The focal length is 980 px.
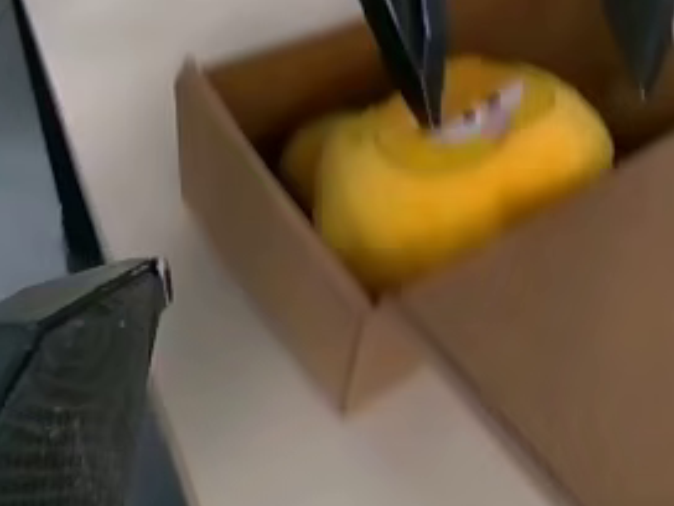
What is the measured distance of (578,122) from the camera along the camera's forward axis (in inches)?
10.82

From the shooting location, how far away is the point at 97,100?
349 mm

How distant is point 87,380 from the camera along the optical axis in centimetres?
8.6

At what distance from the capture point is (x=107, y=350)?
91 mm

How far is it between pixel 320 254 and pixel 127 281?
0.485 feet

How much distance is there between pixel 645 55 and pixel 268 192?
11.9 cm

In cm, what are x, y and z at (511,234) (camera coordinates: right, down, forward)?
(4.5, -0.5, 24.7)

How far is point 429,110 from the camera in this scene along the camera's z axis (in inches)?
9.96

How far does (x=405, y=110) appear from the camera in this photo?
27.5 centimetres

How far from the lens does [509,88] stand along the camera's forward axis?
27.9 centimetres

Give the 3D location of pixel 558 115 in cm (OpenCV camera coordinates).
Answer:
(6.3, -4.0, 27.4)

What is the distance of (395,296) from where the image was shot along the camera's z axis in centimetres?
23.4

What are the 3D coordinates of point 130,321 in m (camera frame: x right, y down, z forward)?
(-0.020, 0.006, 0.098)

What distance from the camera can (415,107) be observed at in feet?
0.837
